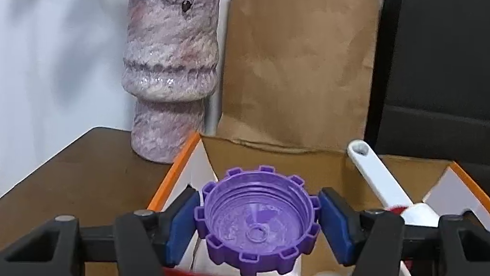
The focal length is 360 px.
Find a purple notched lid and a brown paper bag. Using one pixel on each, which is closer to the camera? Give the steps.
Purple notched lid: at (260, 232), depth ~ 14.3 cm
Brown paper bag: at (296, 65), depth ~ 47.6 cm
Depths: 14.3 < 47.6
Answer: purple notched lid
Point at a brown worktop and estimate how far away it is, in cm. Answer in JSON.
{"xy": [69, 172], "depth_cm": 42.3}
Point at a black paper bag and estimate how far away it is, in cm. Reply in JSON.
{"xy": [466, 70], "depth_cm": 41.1}
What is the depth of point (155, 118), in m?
0.470
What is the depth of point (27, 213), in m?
0.327
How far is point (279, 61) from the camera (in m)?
0.482
